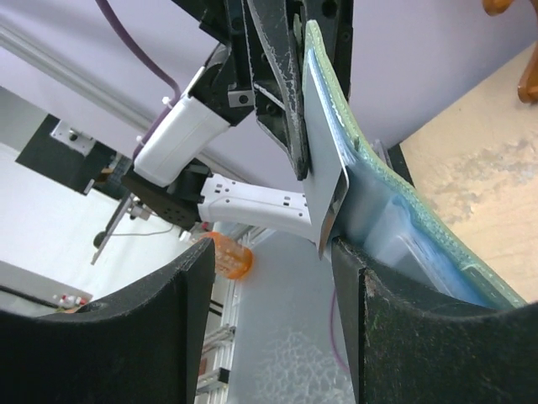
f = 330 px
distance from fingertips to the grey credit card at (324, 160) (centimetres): 4.5
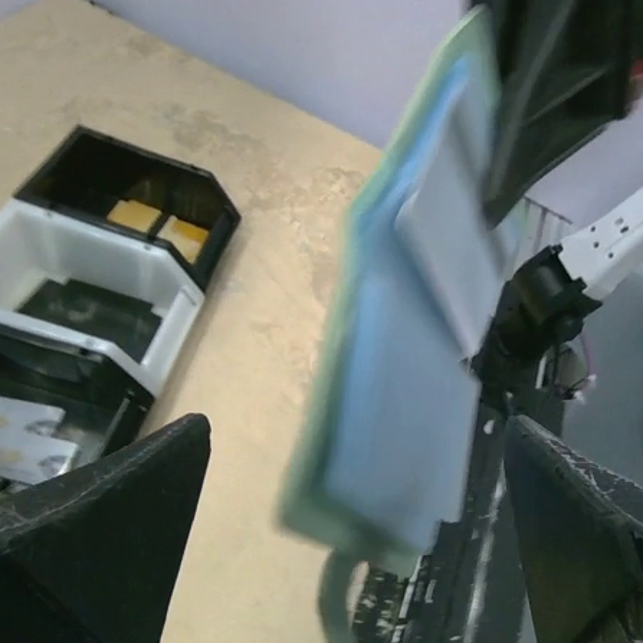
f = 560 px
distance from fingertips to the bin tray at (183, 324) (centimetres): 42.8
